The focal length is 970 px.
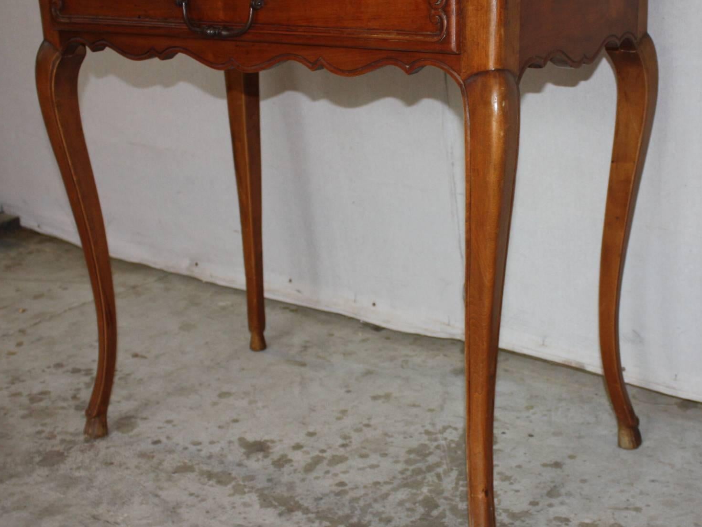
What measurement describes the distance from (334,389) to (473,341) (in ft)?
2.62

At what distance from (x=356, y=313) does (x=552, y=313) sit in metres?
0.57

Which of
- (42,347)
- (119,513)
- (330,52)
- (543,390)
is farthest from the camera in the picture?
(42,347)

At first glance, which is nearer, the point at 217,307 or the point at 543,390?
the point at 543,390

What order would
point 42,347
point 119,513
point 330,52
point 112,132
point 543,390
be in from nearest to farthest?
point 330,52
point 119,513
point 543,390
point 42,347
point 112,132

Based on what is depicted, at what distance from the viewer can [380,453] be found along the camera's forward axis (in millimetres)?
1874

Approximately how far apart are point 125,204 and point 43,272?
31 centimetres

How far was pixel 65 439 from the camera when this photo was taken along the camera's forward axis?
6.60ft

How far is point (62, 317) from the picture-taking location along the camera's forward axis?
2.63 metres

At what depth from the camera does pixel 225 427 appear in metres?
2.02

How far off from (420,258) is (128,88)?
3.44 feet

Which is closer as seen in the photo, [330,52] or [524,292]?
[330,52]

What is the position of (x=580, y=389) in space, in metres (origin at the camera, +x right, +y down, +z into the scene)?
(0.50, 0.27, 2.07)

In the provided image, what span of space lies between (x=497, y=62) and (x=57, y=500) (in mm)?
1137

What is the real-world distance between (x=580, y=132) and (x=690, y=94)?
0.81 feet

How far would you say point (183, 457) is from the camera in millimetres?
1919

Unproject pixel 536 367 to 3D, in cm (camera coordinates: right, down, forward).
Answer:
(42, 24, 219)

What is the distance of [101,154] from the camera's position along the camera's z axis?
9.83 ft

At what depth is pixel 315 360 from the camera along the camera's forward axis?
90.2 inches

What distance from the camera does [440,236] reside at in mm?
2301

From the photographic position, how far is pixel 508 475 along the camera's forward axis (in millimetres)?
1776

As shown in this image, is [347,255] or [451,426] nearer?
[451,426]

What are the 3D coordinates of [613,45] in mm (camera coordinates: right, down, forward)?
(426, -354, 1546)
